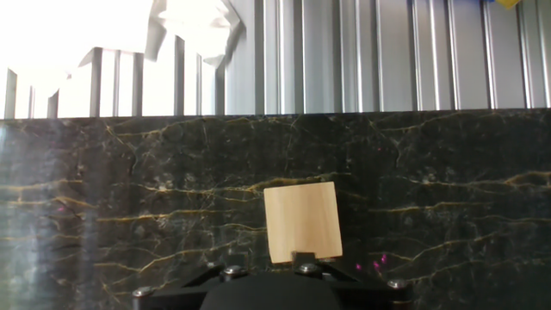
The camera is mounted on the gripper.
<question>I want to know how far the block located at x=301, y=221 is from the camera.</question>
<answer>Estimated at 12.7 inches.</answer>
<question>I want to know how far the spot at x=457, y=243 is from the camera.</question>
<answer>Estimated at 15.2 inches.</answer>
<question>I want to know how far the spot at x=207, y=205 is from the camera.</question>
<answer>Estimated at 14.8 inches.</answer>
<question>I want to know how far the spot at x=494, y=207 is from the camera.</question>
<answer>Estimated at 15.4 inches.</answer>
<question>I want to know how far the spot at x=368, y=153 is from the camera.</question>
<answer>Estimated at 15.4 inches.</answer>
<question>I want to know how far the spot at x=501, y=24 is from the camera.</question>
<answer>Estimated at 16.4 inches.</answer>
